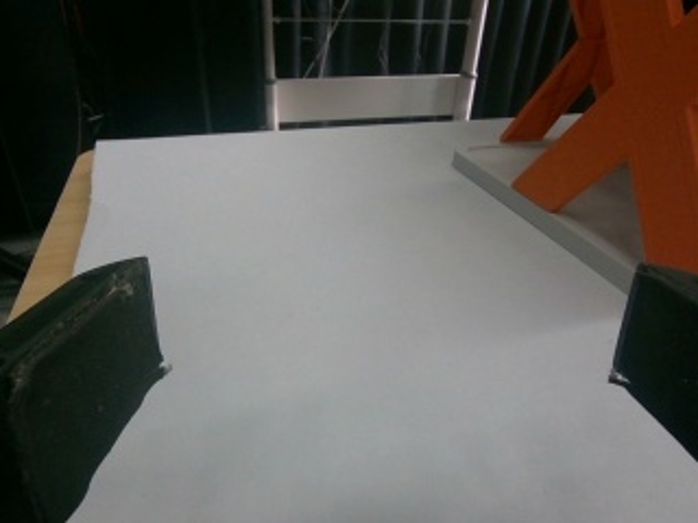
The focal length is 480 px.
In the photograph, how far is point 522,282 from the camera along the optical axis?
9.05 inches

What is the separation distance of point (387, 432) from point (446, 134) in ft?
1.102

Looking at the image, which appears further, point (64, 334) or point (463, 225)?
point (463, 225)

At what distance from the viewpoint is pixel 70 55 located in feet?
4.031

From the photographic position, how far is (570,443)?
152 mm

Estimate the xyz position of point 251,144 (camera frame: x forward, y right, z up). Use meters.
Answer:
(0.382, -0.079, 0.094)

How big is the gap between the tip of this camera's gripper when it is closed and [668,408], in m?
0.060

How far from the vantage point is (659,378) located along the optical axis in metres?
0.083

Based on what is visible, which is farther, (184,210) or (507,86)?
(507,86)

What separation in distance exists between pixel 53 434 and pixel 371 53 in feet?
7.217

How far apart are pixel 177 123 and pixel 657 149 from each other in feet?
5.578

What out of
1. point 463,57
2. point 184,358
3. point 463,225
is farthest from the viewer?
point 463,57

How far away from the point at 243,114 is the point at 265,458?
68.46 inches

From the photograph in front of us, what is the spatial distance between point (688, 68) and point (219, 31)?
166.8cm

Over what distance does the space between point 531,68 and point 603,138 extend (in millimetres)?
2461

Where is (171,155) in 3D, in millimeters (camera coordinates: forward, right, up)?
(357, -135, 80)

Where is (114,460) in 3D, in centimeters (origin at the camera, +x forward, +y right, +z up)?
(14.0, -7.0, -6.0)

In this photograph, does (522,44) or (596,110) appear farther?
(522,44)

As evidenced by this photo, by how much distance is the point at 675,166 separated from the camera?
0.647 ft

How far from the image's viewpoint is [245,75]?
1678 millimetres

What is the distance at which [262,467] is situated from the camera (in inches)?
5.52

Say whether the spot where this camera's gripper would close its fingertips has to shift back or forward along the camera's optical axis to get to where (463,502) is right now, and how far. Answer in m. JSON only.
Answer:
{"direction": "forward", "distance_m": 0.020}

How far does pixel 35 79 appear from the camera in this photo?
1.229 meters

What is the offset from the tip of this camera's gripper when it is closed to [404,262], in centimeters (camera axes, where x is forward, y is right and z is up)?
(12.7, 2.0, 0.7)

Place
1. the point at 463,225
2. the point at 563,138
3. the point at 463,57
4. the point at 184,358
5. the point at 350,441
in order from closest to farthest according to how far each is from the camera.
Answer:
the point at 350,441, the point at 184,358, the point at 563,138, the point at 463,225, the point at 463,57

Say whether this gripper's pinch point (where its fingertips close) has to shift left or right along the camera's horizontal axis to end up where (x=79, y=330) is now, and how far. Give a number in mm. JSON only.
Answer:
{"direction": "left", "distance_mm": 47}

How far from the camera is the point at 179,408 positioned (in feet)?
0.517
